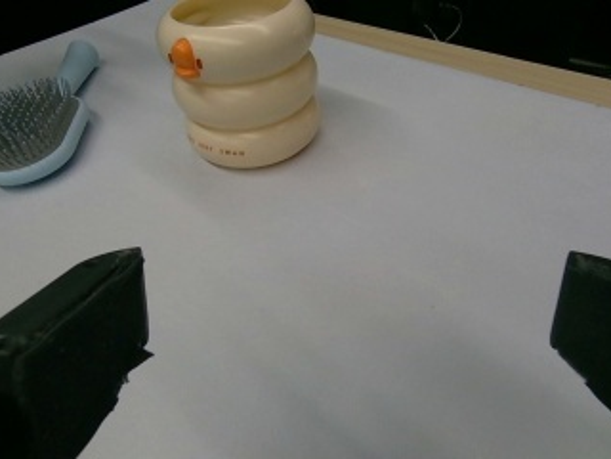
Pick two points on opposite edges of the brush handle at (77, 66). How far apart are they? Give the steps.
Actual size ~ 3.2 cm
Opposite edges: (65, 56), (89, 75)
Apparent size = sqrt((89 - 65)**2 + (75 - 56)**2) = 31 px
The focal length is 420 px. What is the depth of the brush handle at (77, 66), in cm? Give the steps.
Distance = focal length * actual size / apparent size = 420 * 3.2 / 31 = 43.4 cm
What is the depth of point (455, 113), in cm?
33.5
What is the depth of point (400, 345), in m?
0.198
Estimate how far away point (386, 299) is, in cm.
21.7
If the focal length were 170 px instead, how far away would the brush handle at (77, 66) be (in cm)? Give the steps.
Distance = focal length * actual size / apparent size = 170 * 3.2 / 31 = 17.5 cm
